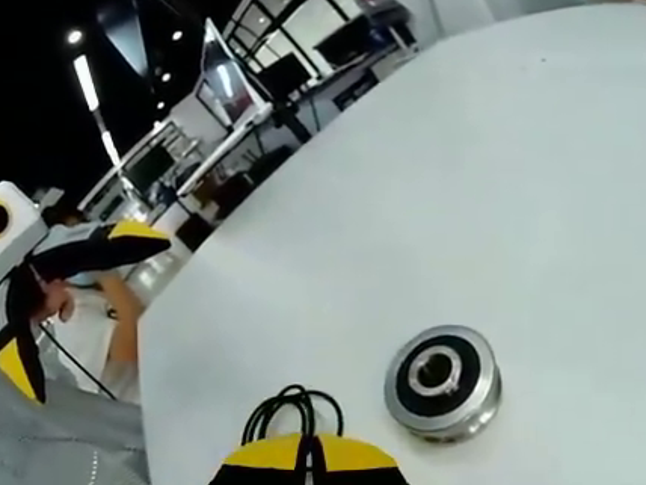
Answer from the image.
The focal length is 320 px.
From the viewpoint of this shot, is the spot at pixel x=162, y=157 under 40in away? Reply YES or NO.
NO
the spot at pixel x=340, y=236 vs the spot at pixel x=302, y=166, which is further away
The spot at pixel x=302, y=166
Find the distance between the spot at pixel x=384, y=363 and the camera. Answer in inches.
5.3in
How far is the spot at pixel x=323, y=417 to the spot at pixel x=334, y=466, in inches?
2.5in
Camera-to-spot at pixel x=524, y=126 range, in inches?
7.8in
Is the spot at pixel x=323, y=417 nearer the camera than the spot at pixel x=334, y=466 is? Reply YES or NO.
NO
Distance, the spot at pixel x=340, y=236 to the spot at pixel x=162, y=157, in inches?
103.1in
